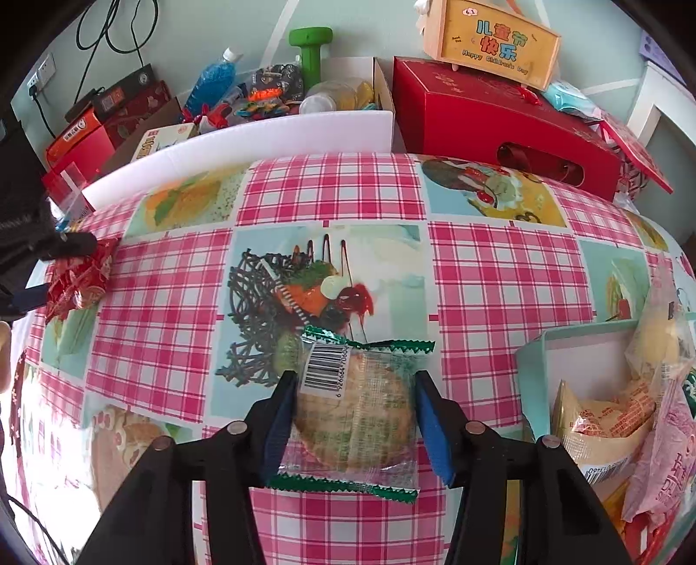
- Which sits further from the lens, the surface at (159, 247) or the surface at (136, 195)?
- the surface at (136, 195)
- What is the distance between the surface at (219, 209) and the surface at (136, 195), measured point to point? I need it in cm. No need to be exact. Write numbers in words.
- fourteen centimetres
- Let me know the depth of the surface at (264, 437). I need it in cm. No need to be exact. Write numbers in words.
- seven centimetres
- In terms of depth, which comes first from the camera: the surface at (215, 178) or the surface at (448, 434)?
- the surface at (448, 434)
